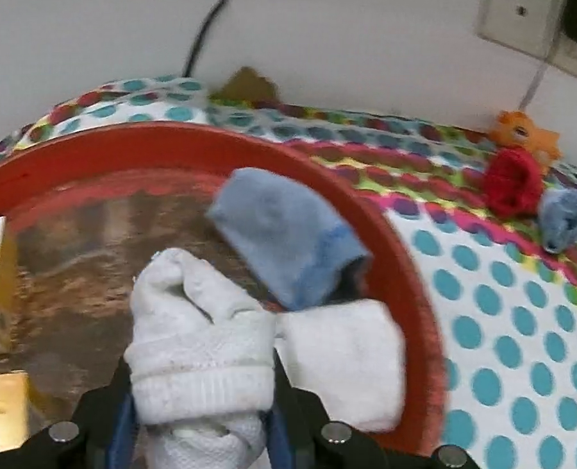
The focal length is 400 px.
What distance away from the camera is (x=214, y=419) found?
0.09m

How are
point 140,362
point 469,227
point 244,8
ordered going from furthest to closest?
1. point 244,8
2. point 469,227
3. point 140,362

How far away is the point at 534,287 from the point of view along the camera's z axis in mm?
262

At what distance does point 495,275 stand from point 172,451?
0.26 metres

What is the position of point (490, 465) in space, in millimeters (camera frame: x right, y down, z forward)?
(118, 119, 167)

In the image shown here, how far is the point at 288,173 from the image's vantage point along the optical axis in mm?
261

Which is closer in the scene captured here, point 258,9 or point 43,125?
point 43,125

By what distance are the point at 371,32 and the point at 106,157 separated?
26.9 centimetres

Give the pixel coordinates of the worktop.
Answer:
(545, 386)

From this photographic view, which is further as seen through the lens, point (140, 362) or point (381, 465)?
point (140, 362)

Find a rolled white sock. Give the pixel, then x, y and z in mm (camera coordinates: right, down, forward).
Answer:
(199, 360), at (-21, 31, 92)

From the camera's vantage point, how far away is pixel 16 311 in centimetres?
18.6

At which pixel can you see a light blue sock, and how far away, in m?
[283, 235], 0.214 m

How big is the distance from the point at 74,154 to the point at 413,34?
32.7 cm

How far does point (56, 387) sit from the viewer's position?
162 mm

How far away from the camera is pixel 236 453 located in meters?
0.09

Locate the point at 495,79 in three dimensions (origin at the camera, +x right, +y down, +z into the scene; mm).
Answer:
(234, -164, 364)

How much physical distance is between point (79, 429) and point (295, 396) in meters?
0.05

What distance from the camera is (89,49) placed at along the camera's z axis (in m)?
0.34

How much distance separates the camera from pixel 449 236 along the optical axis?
0.28 meters
